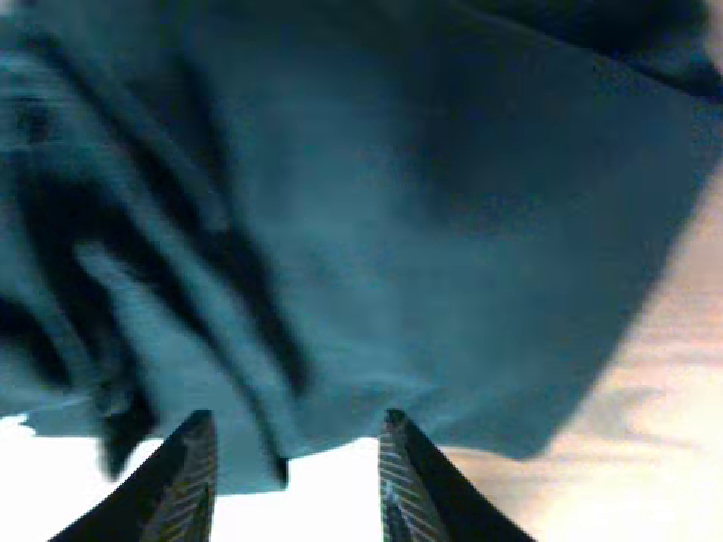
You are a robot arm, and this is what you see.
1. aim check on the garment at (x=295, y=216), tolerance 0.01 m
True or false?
False.
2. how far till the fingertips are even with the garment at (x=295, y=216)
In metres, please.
0.077 m.
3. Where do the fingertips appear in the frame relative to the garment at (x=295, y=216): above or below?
Below.
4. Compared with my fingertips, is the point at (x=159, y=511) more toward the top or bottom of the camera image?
Bottom.
